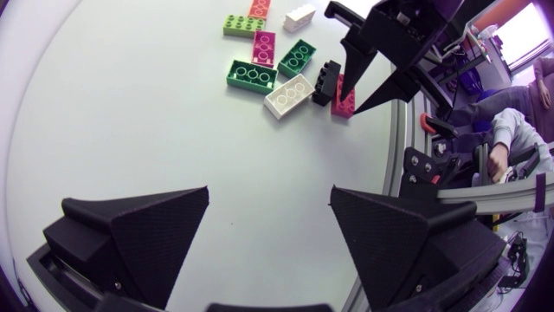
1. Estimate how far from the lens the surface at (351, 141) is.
27.2 cm
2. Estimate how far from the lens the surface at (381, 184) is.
26.6 cm
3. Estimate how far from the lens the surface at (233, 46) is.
27.7 cm
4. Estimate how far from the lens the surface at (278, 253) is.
22.5 cm
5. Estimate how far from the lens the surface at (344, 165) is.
26.3 cm
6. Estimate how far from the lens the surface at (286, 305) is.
20.7 cm
